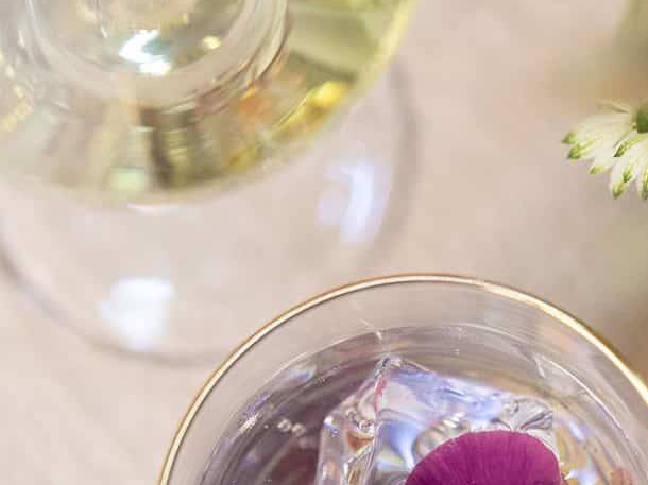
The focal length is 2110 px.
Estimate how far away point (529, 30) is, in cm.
38.2
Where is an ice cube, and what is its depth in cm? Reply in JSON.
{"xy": [430, 426], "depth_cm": 35.5}
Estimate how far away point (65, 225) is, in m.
0.391
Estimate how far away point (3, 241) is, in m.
0.389
